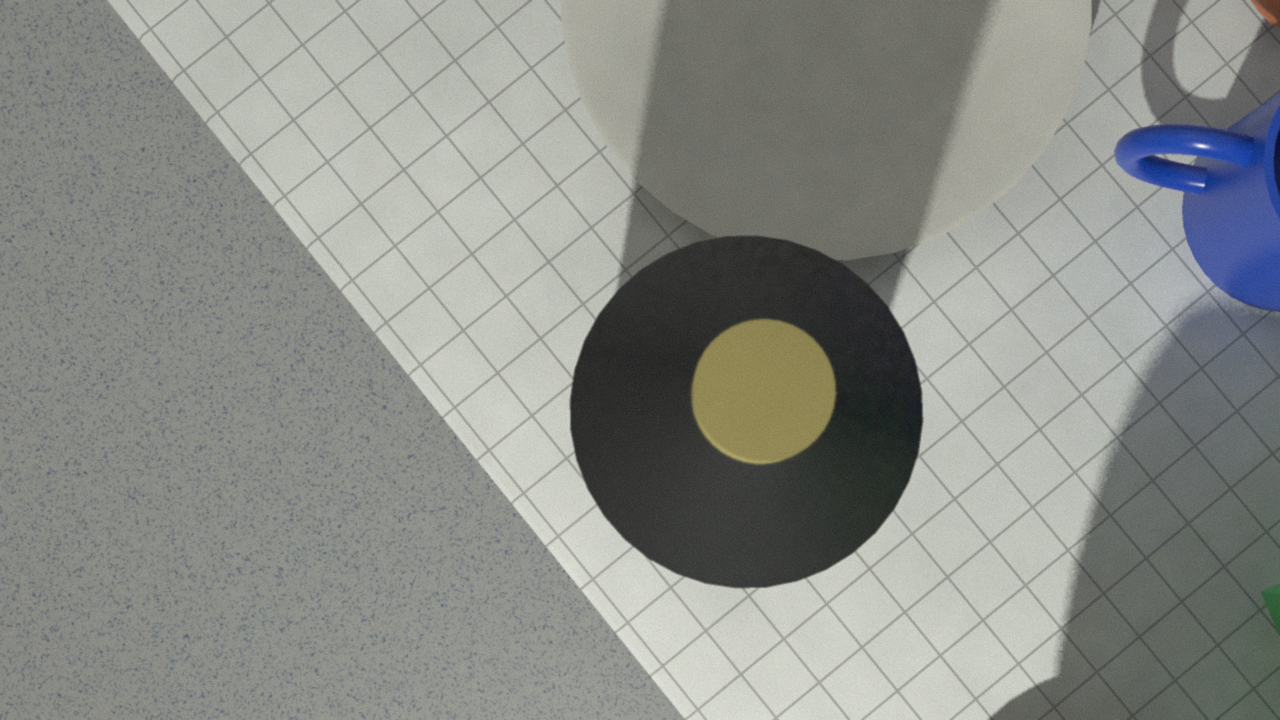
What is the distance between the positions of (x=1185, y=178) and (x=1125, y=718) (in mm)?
192

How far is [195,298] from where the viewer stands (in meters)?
1.679

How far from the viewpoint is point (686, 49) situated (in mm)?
759

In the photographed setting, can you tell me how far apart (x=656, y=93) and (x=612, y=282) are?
0.229 feet

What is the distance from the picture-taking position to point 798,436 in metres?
0.440

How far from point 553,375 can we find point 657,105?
10.4 cm

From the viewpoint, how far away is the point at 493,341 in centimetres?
75.4

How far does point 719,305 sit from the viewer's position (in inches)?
19.01

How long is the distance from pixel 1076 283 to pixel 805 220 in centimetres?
10.2

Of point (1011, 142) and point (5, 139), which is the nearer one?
point (1011, 142)

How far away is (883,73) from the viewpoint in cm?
75.8

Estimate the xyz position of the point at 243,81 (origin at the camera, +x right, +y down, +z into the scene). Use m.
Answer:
(-0.144, -0.101, 0.762)

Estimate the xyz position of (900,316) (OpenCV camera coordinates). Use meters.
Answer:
(0.094, -0.016, 0.755)

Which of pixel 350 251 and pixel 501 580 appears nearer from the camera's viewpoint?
pixel 350 251

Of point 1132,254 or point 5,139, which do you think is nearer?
point 1132,254

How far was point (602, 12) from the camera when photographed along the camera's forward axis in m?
0.747

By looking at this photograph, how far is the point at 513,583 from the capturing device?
1660 mm
